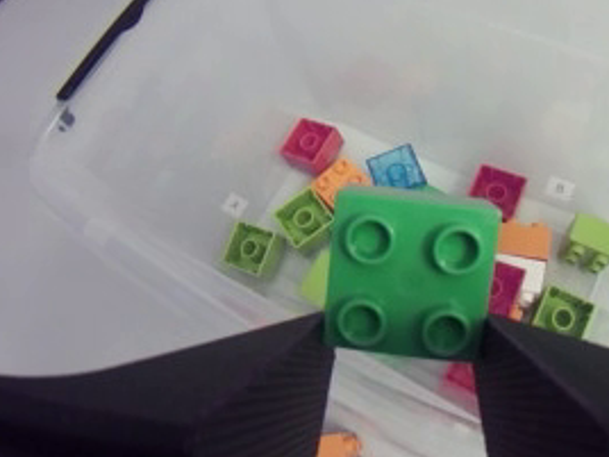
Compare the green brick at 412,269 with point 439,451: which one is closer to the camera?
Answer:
green brick at 412,269
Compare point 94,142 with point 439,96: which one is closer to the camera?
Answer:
point 94,142
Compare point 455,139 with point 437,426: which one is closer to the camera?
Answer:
point 437,426
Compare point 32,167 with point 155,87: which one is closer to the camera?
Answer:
point 32,167
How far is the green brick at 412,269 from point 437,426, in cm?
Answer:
6.0
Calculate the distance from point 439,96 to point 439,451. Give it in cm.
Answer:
21.4
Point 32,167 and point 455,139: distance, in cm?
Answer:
24.4
